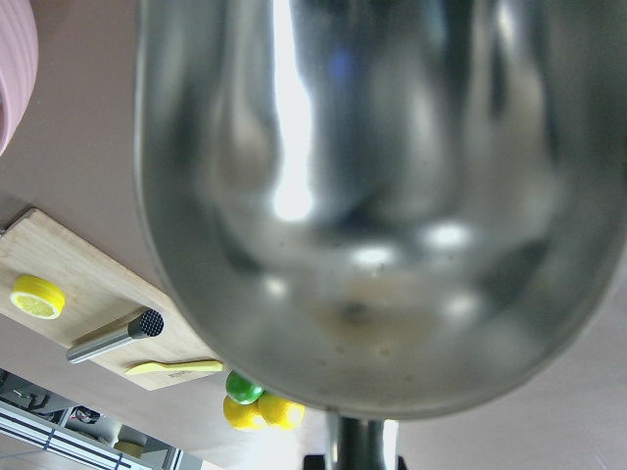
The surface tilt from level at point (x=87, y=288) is 0°.
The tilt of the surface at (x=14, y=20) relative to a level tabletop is 75°.
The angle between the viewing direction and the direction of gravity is 48°.
